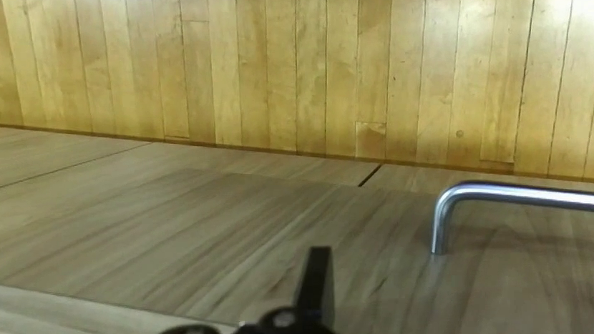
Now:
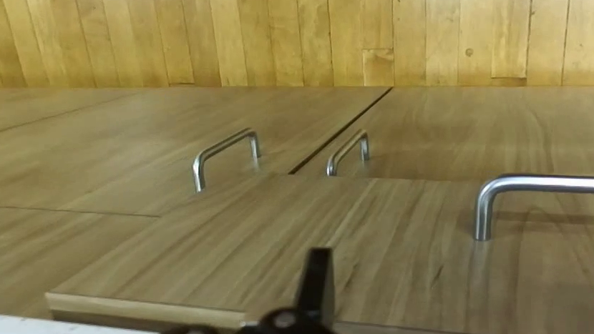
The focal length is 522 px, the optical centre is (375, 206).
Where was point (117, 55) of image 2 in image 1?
[116, 104]
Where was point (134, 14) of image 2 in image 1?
[137, 67]
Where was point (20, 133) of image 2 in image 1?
[5, 196]
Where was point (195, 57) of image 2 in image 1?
[192, 114]
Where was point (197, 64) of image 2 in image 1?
[194, 121]
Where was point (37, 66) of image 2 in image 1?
[37, 107]
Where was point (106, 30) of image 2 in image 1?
[108, 80]
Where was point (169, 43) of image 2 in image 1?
[169, 97]
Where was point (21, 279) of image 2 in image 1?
out of view
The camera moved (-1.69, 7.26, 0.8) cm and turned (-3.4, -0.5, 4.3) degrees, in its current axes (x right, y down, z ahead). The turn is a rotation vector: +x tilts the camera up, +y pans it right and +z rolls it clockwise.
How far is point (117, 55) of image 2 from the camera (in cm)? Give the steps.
In image 1: (116, 104)
Lens distortion: small
Corrected for the turn = (116, 104) rotated by (3.4, 0.5, -4.3) degrees = (110, 92)
Shift in y = 92 - 55 = 37 px
Pixels from centre = 92 - 206 = -114 px
Depth = (focal length · move down - pixels from centre · move ahead) / shift = (522 · 7.26 - (-114) · 0.8) / 37 = (3789.72 - (-91.2)) / 37 = 3880.92 / 37 = 104.9 cm
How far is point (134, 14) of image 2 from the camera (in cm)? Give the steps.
In image 1: (137, 67)
Lens distortion: small
Corrected for the turn = (137, 67) rotated by (3.4, 0.5, -4.3) degrees = (128, 52)
Shift in y = 52 - 14 = 38 px
Pixels from centre = 52 - 206 = -154 px
Depth = (focal length · move down - pixels from centre · move ahead) / shift = (522 · 7.26 - (-154) · 0.8) / 38 = (3789.72 - (-123.2)) / 38 = 3912.92 / 38 = 103.0 cm
